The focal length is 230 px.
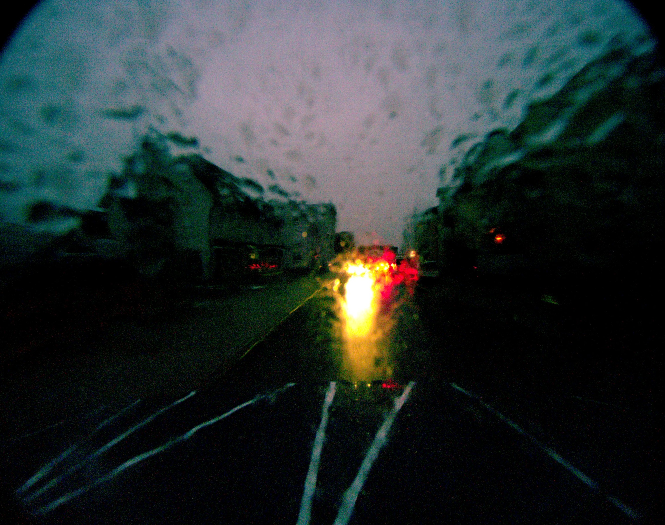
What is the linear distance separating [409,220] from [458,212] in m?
4.45

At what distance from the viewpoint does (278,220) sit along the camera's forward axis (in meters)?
30.2

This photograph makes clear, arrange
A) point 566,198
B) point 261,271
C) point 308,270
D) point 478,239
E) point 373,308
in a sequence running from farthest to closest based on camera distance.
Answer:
point 308,270 → point 261,271 → point 478,239 → point 566,198 → point 373,308

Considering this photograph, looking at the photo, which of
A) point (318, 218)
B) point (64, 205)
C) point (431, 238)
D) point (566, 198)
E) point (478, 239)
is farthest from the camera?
point (64, 205)

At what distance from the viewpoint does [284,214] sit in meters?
38.7

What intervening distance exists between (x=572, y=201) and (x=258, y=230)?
25508 millimetres

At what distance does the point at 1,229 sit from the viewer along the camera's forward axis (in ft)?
27.1

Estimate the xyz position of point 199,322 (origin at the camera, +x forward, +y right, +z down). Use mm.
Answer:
(6638, -3809, 1644)

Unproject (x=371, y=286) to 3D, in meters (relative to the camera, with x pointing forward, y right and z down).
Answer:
(17.09, 2.77, 1.59)

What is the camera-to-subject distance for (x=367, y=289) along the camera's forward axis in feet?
50.4

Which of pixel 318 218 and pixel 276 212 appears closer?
pixel 276 212

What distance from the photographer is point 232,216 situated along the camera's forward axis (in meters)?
21.8

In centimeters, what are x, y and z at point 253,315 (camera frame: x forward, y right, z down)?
(766, -265, 164)

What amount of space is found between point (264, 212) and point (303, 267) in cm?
1296

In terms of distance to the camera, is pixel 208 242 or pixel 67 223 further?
pixel 67 223

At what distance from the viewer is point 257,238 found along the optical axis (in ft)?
85.9

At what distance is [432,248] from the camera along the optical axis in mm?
30103

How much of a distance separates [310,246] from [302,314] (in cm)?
3060

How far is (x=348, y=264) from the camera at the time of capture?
53950 mm

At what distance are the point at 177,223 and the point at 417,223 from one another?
860 inches

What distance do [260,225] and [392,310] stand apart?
2213 centimetres

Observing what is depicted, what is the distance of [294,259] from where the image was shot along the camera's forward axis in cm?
3879

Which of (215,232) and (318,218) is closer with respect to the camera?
(215,232)
